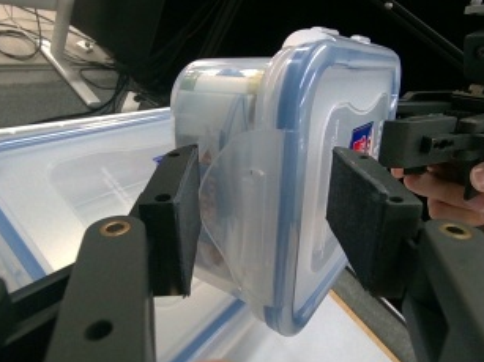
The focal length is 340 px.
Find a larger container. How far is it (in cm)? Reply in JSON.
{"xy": [267, 110], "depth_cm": 10.3}
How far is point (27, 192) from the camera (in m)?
0.138
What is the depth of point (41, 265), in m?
0.120
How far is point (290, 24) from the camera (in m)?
1.251
